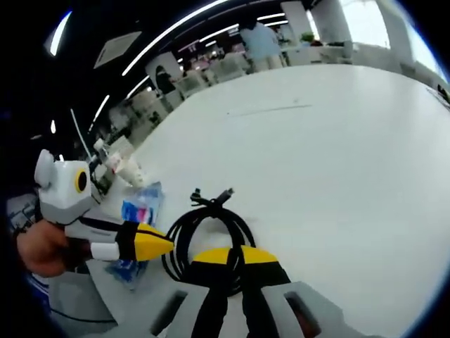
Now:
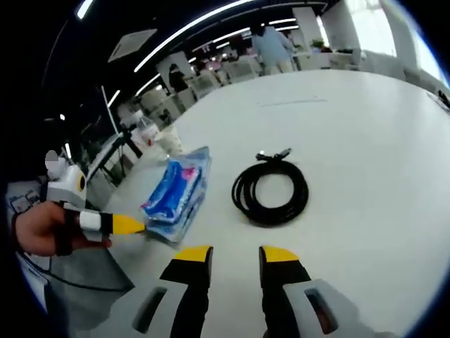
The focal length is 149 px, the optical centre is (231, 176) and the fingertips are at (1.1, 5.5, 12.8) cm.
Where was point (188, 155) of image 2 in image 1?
[144, 191]
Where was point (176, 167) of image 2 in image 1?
[129, 209]
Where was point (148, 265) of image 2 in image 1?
[122, 305]
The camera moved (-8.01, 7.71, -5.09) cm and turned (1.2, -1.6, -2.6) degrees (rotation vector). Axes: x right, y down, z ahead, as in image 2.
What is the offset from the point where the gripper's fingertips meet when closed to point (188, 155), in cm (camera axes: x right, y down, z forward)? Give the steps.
In image 1: (144, 191)
Lens distortion: too large to triangulate
Depth by eye ~ 33.8 cm
Right of the camera ~ -10.2 cm
Down from the camera ~ -4.7 cm
From the fingertips = (right, down, depth) - fingertips = (-10.2, -4.7, 33.8) - (1.1, 5.5, 12.8) = (-11.3, -10.2, 21.0) cm
Between the fingers? no
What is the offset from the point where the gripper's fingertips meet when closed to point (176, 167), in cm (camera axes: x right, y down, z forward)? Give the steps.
In image 1: (129, 209)
Lens distortion: too large to triangulate
Depth by eye ~ 28.9 cm
Right of the camera ~ -11.2 cm
Down from the camera ~ -1.8 cm
From the fingertips = (right, down, depth) - fingertips = (-11.2, -1.8, 28.9) - (1.1, 5.5, 12.8) = (-12.3, -7.3, 16.1) cm
Between the fingers? no
